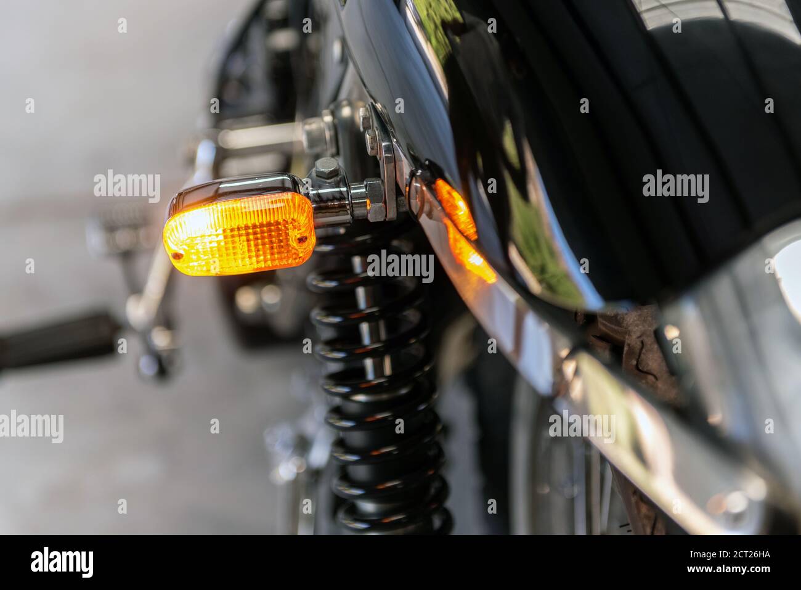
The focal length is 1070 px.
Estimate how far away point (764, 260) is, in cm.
50.6
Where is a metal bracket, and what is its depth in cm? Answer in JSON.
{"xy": [385, 165], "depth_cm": 57.3}
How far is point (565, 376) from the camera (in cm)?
53.5
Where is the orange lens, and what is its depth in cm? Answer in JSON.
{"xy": [242, 235], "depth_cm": 56.2}
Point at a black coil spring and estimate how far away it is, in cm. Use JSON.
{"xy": [379, 394], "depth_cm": 66.3}
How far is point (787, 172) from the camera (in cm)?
50.9
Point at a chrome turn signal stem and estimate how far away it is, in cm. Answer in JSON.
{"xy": [344, 195], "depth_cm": 56.9}
